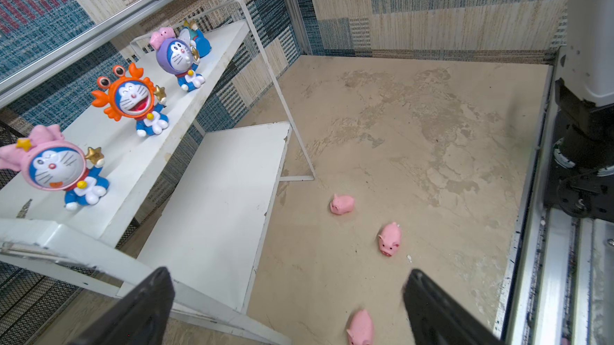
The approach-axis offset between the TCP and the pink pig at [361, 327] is 12.0 cm.
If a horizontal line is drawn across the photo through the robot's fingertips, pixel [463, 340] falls below it.
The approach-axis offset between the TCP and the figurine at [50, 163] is 5.8 cm.
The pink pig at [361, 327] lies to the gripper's right.
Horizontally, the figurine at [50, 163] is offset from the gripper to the left.
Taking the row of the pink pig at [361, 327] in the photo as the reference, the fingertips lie above it.
